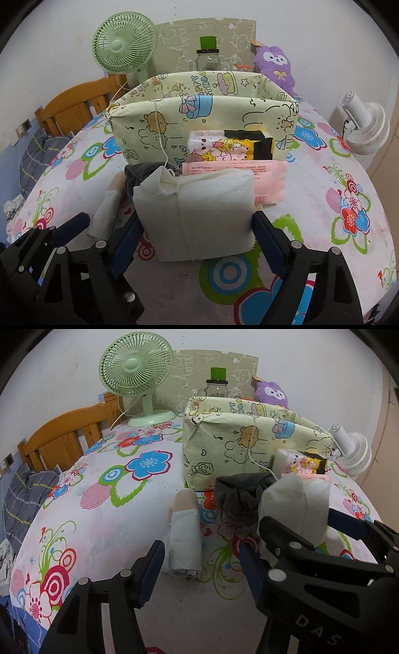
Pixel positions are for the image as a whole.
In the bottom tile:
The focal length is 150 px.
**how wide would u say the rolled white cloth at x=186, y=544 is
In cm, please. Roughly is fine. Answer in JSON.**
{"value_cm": 3}

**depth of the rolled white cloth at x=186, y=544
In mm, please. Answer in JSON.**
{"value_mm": 124}

